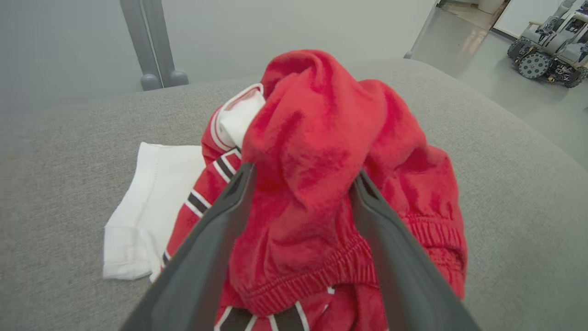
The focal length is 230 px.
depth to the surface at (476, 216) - 9 in
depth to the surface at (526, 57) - 74 in
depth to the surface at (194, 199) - 5 in
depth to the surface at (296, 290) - 4 in
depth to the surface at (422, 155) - 5 in
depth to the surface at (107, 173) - 8 in
